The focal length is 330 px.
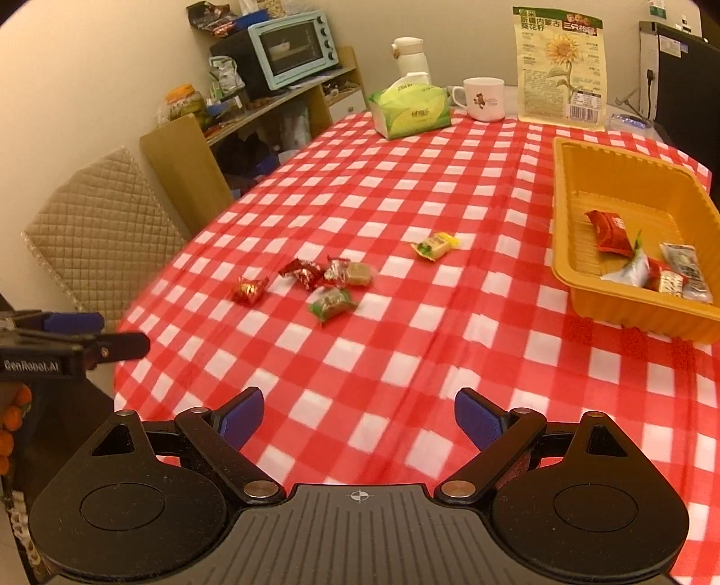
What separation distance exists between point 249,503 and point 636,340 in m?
0.305

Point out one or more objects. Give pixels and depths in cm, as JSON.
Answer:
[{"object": "yellow-green candy", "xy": [434, 245], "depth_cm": 33.4}, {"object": "orange tray", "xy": [563, 234], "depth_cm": 22.9}]

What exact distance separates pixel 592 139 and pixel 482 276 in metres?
0.463

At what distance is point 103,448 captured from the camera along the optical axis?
6.1cm

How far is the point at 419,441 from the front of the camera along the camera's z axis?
0.213 metres

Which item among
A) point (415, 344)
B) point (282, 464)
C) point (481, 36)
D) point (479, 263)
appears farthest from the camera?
point (481, 36)

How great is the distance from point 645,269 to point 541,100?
484 millimetres

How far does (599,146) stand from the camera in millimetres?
311

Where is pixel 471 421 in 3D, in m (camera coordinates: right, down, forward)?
(0.041, 0.040, 0.113)

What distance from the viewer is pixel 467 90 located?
0.541 m

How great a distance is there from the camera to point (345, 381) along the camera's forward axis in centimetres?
26.8

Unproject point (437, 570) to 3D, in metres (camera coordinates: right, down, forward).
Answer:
(0.011, 0.038, 0.037)

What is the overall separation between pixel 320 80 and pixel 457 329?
4.210ft

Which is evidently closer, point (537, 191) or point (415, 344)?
point (415, 344)

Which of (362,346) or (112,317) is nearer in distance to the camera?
(362,346)

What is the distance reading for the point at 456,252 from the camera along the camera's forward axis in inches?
13.24

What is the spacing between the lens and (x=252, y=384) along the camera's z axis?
0.288 metres

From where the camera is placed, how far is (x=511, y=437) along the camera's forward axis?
7.5 cm
